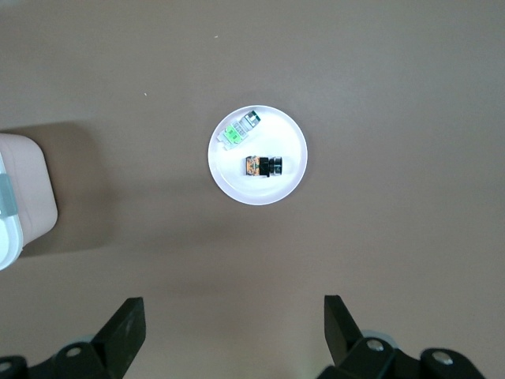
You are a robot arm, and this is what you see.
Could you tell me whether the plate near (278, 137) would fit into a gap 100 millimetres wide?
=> No
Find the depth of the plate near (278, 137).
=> 570 millimetres
